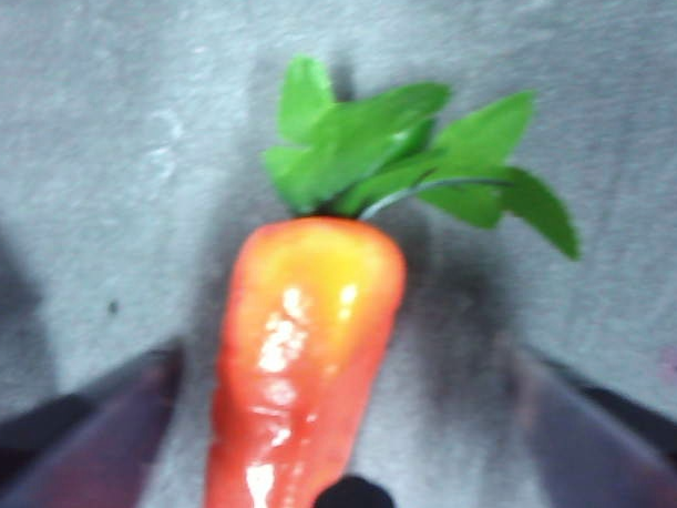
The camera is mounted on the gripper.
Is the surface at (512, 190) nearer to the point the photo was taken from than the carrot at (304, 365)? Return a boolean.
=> False
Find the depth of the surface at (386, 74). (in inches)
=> 5.9 in.
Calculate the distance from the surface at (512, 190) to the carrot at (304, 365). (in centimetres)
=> 7.2 cm.
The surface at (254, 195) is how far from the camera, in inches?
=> 5.9 in.
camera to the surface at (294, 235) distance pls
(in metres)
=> 0.110 m.
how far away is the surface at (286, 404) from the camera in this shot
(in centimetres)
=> 10.5 cm.
